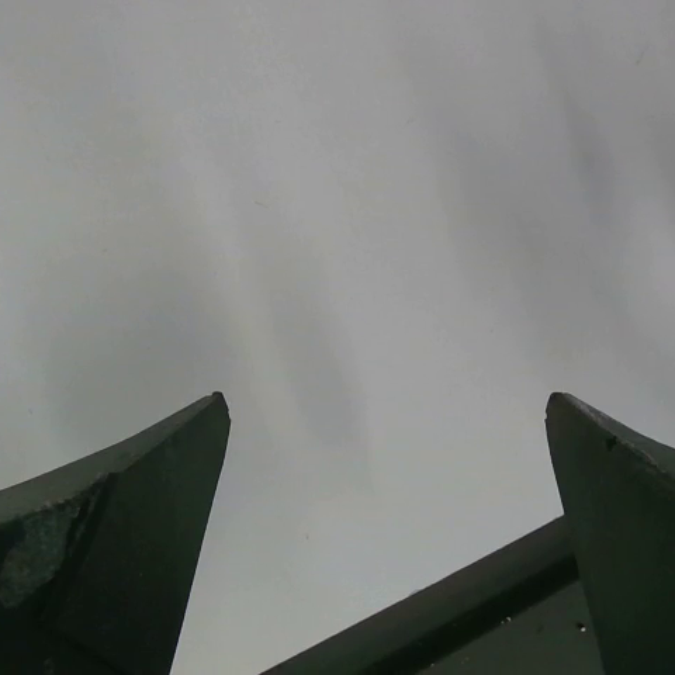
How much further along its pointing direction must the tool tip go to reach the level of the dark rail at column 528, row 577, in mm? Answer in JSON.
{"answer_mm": 28}
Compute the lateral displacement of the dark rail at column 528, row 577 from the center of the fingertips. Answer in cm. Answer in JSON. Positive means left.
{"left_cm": -9.2}
